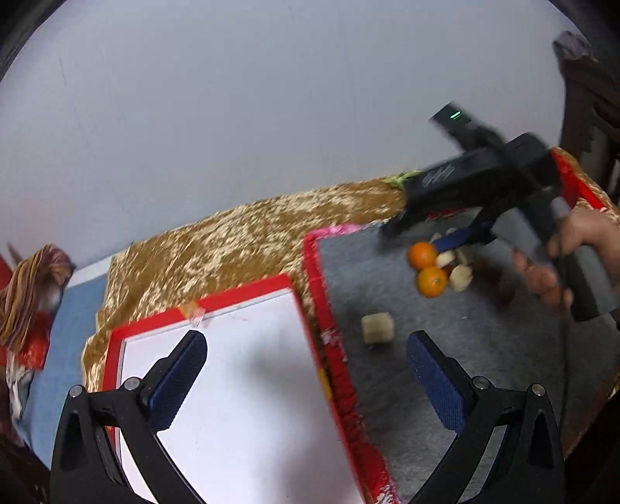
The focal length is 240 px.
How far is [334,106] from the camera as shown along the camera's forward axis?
0.966 ft

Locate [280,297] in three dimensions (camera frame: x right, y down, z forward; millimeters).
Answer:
(-31, 36, 263)

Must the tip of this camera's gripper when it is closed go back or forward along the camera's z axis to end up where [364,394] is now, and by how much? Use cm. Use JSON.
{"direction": "forward", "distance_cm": 4.5}

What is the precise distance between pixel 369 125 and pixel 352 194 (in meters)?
0.115

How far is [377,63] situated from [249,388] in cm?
43.4

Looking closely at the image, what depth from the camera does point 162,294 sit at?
0.963 feet

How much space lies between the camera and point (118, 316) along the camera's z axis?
0.917 ft

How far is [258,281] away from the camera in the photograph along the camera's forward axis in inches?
9.84

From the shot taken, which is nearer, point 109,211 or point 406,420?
point 406,420

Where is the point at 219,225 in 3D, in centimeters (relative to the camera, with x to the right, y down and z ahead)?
(-14.0, -6.1, 35.5)

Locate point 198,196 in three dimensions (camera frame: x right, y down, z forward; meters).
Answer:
(-0.188, -0.116, 0.370)

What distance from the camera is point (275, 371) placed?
0.209 m

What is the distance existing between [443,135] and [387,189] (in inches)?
6.21

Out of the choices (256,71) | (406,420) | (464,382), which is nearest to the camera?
(464,382)

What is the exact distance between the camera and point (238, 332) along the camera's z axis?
0.800 feet

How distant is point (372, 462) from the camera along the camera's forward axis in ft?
0.432

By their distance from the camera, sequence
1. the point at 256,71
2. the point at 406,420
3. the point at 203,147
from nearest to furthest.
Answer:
the point at 406,420 < the point at 256,71 < the point at 203,147

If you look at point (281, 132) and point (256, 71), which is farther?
point (281, 132)

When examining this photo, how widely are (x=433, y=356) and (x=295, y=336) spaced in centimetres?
16.5

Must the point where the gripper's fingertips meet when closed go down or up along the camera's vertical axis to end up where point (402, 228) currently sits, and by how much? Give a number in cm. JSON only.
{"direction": "up", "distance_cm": 6.4}

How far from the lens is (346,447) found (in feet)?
0.458

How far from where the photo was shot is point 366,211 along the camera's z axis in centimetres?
32.3

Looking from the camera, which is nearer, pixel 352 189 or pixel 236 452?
pixel 236 452

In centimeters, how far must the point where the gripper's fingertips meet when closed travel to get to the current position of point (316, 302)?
11.1

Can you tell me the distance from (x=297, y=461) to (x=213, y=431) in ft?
0.274

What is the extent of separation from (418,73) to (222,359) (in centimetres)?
46.9

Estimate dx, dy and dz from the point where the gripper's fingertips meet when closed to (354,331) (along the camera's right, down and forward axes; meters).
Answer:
(0.043, 0.027, 0.086)
